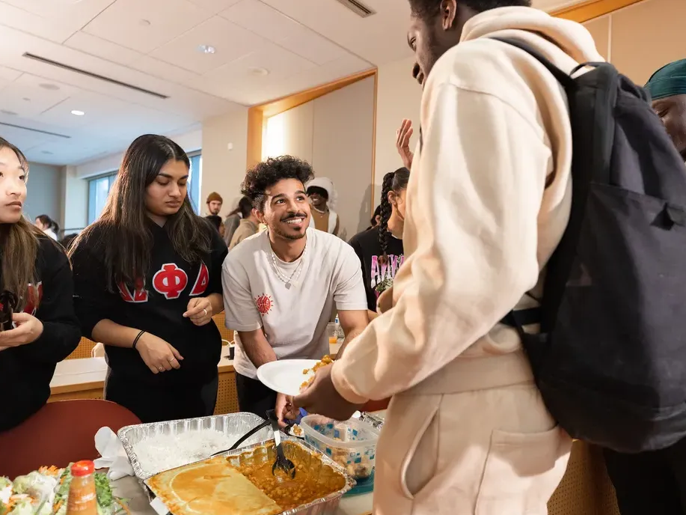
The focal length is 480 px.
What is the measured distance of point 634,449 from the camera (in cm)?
65

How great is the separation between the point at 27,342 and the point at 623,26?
3946 millimetres

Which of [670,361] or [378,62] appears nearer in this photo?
[670,361]

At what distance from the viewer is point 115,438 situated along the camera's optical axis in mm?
1252

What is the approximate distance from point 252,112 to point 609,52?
4470mm

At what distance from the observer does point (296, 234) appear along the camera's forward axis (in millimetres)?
1855

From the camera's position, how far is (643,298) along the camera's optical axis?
0.58 m

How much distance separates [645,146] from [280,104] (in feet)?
19.8

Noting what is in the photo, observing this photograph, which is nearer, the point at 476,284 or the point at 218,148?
the point at 476,284

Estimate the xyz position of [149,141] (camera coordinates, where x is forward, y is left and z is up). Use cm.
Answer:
(171, 68, 41)

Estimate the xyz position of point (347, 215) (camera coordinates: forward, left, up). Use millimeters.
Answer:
(5431, -51, 477)

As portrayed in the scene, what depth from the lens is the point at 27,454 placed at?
136 centimetres

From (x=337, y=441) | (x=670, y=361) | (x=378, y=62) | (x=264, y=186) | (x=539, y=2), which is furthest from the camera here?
(x=378, y=62)

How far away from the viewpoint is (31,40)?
458 centimetres

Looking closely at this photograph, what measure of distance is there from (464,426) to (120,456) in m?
0.90

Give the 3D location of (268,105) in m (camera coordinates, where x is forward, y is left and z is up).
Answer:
(6.40, 0.99, 2.02)

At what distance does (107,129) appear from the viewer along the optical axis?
7946mm

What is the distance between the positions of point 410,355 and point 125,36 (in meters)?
4.80

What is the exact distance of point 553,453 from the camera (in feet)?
2.38

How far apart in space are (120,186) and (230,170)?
5.37 metres

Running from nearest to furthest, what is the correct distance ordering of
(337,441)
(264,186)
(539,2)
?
(337,441) → (264,186) → (539,2)

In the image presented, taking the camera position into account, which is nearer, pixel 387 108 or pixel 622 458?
pixel 622 458

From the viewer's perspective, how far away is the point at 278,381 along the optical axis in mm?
1365
